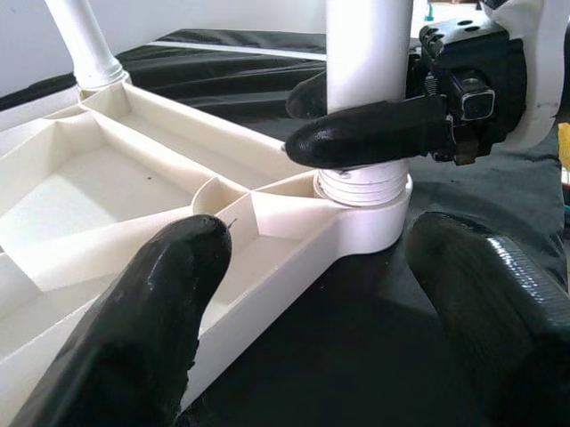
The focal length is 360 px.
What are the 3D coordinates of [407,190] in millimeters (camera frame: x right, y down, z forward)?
(63, -13, 197)

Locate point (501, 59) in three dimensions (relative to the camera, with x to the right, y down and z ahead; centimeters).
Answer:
(8.4, -6.2, 14.4)

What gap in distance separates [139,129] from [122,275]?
31.5cm

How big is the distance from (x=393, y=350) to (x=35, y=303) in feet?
0.630

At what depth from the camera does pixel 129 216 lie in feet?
0.806

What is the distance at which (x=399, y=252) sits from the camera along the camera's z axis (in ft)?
0.703

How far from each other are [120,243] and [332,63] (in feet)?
0.469

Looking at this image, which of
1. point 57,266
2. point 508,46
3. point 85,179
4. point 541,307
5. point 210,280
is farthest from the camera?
point 85,179

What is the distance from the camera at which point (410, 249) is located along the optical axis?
0.100 metres

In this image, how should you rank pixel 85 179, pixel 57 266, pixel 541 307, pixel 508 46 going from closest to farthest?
1. pixel 541 307
2. pixel 508 46
3. pixel 57 266
4. pixel 85 179

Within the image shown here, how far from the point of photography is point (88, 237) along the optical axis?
19.1 centimetres

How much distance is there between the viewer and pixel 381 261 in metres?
0.210

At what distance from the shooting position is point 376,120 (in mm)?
149

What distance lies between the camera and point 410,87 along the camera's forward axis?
182mm

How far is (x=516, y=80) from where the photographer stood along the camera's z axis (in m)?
0.147

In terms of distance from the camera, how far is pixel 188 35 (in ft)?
2.219

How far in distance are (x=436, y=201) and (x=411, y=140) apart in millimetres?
105

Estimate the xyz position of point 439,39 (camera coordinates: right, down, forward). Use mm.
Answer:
(64, -75, 155)

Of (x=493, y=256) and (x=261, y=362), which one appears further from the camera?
(x=261, y=362)

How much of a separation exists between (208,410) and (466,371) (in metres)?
0.123

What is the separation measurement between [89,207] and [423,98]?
0.744 feet

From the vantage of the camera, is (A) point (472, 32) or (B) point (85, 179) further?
(B) point (85, 179)

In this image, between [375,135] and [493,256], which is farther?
[375,135]
